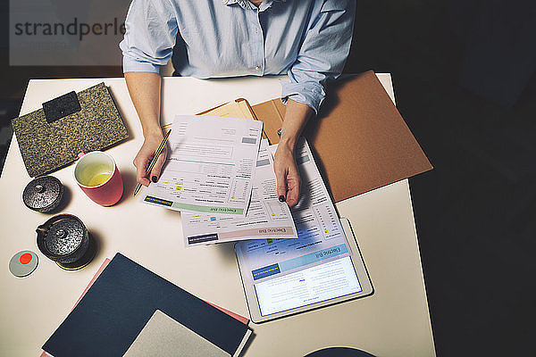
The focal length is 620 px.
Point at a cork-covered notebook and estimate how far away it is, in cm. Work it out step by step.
Position in the image: (68, 129)
Edges: (20, 151), (116, 108)
Apparent size = √((116 - 20)² + (151 - 108)²) = 105 px
Actual size ≈ 21.5 cm
Distance = focal length × actual size / apparent size = 620 × 21.5 / 105 = 127.0 cm
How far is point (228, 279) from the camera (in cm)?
114.4
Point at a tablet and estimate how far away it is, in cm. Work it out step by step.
Position in the image: (303, 280)
Edges: (244, 291), (365, 269)
Apparent size = √((365 - 244)² + (291 - 269)²) = 123 px
Actual size ≈ 22.7 cm
Distance = focal length × actual size / apparent size = 620 × 22.7 / 123 = 114.4 cm
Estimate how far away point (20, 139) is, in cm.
126.0
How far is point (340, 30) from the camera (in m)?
1.309
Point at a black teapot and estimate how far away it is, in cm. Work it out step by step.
Position in the image: (66, 242)
Edges: (42, 224), (90, 261)
Apparent size = √((90 - 42)² + (261 - 224)²) = 61 px
Actual size ≈ 11.0 cm
Distance = focal length × actual size / apparent size = 620 × 11.0 / 61 = 111.8 cm
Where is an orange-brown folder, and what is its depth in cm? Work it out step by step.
Position in the image: (355, 136)
Edges: (252, 106), (431, 169)
Apparent size = √((431 - 252)² + (169 - 106)²) = 190 px
Actual size ≈ 39.7 cm
Distance = focal length × actual size / apparent size = 620 × 39.7 / 190 = 129.5 cm
